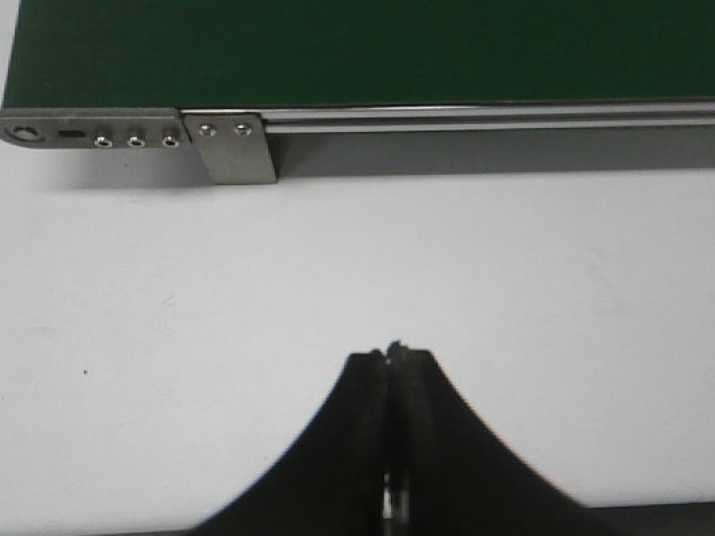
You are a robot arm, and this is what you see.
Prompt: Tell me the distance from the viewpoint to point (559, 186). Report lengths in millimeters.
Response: around 351 millimeters

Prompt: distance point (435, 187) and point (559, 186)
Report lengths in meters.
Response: around 0.068 meters

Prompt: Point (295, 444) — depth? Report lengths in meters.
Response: around 0.088 meters

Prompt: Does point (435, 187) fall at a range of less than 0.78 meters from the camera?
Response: yes

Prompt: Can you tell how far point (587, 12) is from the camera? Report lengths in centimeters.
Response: around 30.3 centimeters

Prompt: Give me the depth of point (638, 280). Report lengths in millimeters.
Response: around 334 millimeters

